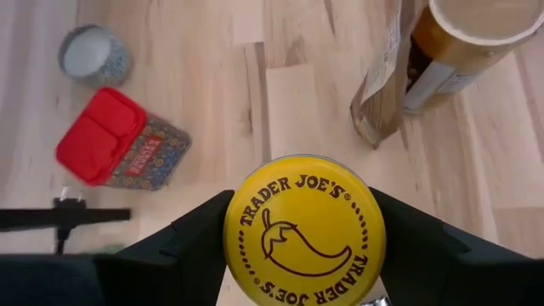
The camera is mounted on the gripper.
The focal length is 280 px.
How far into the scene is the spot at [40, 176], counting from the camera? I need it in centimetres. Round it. 28 cm
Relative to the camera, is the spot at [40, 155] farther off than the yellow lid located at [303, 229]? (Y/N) Y
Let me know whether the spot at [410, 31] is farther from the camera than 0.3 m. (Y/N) N
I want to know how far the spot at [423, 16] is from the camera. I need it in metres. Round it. 0.15 m
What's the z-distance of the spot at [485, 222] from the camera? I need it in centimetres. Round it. 22 cm
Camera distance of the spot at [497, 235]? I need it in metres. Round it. 0.22 m
